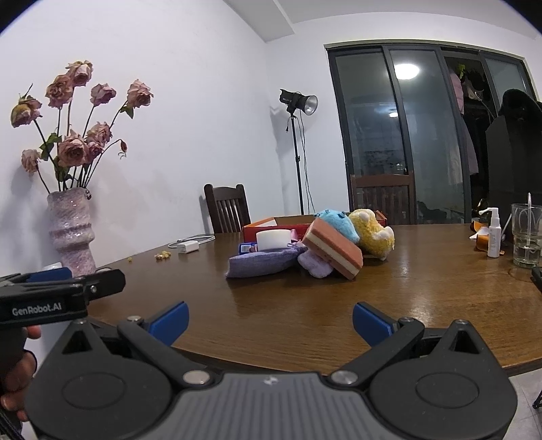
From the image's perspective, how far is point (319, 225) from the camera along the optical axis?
0.39 m

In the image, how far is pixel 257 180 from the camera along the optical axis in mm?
1846

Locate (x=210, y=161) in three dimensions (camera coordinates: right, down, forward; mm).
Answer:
(-333, -448, 1276)

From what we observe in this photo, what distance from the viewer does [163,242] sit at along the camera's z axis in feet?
3.20

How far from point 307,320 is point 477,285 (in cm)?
25.3

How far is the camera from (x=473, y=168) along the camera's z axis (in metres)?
2.17

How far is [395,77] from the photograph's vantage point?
1.77m

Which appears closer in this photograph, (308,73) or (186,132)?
(186,132)

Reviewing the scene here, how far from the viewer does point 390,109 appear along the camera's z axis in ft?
6.28

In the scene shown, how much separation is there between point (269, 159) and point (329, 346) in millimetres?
2027

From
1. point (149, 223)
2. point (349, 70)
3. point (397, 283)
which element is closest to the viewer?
point (397, 283)

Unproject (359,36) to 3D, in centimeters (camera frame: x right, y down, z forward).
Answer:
(84.8, -202.0, 170.7)

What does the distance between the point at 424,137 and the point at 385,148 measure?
1.340ft

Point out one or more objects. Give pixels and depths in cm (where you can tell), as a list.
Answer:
- pink-and-white layered sponge [334,252]: 37.1 cm
- spray bottle [494,233]
- white sponge block [273,238]: 42.7 cm
- glass [527,235]
- blue plush [339,220]: 42.6 cm
- yellow plush [371,232]: 43.5 cm

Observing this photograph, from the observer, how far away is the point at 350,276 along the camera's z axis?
0.38m

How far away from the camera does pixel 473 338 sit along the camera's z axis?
62 mm

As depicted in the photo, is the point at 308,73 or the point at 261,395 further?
the point at 308,73

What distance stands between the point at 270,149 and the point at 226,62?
2.834 feet
